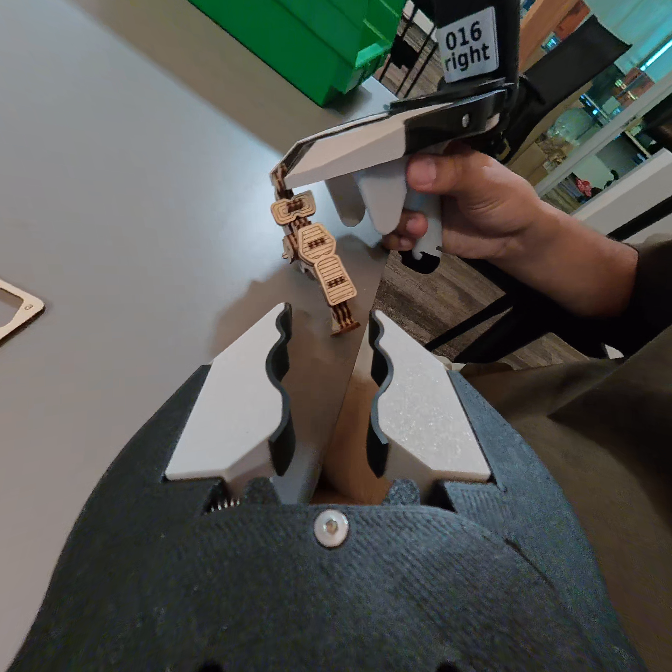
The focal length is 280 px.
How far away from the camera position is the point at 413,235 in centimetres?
20.8

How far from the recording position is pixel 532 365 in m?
1.700

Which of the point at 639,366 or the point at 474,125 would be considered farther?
the point at 639,366

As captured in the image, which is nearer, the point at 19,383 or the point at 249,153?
the point at 19,383

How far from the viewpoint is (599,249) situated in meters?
0.240

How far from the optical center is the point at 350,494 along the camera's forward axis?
14.9cm

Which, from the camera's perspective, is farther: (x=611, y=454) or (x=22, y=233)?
(x=611, y=454)

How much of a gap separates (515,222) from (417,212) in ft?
0.250

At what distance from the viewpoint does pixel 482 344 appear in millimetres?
406

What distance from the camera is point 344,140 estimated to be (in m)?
0.139

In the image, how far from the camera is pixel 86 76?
0.186 metres

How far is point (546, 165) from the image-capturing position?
10.917ft

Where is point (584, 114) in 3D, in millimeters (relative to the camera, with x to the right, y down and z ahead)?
(3283, -2923, 3722)

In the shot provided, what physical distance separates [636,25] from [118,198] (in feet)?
22.365

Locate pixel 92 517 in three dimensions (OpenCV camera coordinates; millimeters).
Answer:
(-47, 35, 55)

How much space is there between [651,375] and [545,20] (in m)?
2.751

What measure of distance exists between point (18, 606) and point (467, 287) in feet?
6.585

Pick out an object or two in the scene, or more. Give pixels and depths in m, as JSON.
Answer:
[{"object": "green bin", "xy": [309, 47], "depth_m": 0.285}, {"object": "grey table", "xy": [109, 181], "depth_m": 0.160}]
